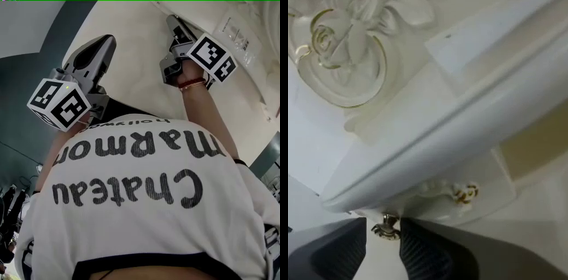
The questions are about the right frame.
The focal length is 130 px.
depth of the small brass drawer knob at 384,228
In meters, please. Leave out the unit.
0.092
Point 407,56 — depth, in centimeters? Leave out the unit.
12.5
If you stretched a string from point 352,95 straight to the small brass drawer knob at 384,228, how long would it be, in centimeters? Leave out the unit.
15.5
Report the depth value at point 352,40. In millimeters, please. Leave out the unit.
99
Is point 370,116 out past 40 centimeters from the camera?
No
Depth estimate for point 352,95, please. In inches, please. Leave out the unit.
5.8
